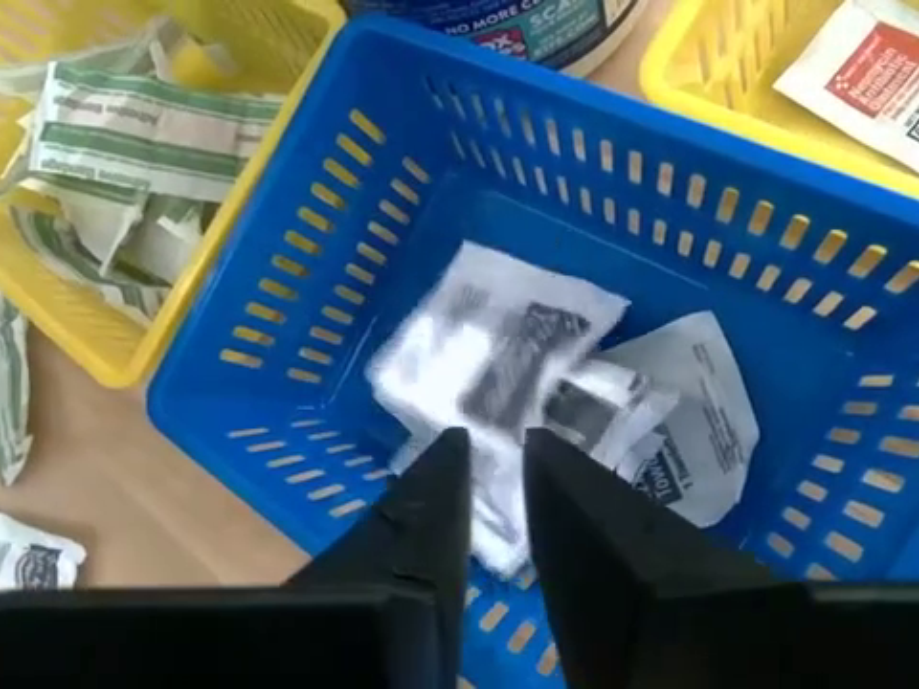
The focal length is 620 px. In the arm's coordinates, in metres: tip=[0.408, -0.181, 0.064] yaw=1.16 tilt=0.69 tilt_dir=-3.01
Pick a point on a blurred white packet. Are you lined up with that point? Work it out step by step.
Blurred white packet: at (494, 374)
Spot straight below the gripper: (577, 459)
Gap right in the picture ≈ -0.016 m
Gap up in the picture ≈ 0.021 m
Picture right, in the arm's axes = (cos(yaw), sin(yaw)) = (cos(1.16), sin(1.16)) = (0.399, 0.917)
Picture up, in the arm's axes = (-sin(yaw), cos(yaw)) = (-0.917, 0.399)
Move = gap right * picture right + gap up * picture up = -0.016 * (0.399, 0.917) + 0.021 * (-0.917, 0.399) = (-0.026, -0.006) m
New position = tip + move = (0.408, -0.181) + (-0.026, -0.006) = (0.382, -0.187) m
Distance to move = sqrt((-0.026)^2 + (-0.006)^2) = 0.027 m
Lined up (within 0.02 m)? 0.027 >= 0.02, so no
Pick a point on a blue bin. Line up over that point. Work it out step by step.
Blue bin: at (893, 500)
Spot straight below the gripper: (577, 459)
Gap right in the picture ≈ 0.064 m
Gap up in the picture ≈ -0.008 m
Picture right, in the arm's axes = (cos(yaw), sin(yaw)) = (cos(1.16), sin(1.16)) = (0.399, 0.917)
Picture up, in the arm's axes = (-sin(yaw), cos(yaw)) = (-0.917, 0.399)
Move = gap right * picture right + gap up * picture up = 0.064 * (0.399, 0.917) + (-0.008) * (-0.917, 0.399) = (0.033, 0.055) m
New position = tip + move = (0.408, -0.181) + (0.033, 0.055) = (0.441, -0.126) m
Distance to move = sqrt(0.033^2 + 0.055^2) = 0.064 m
Lined up before the move (within 0.02 m)? 0.064 >= 0.02, so no
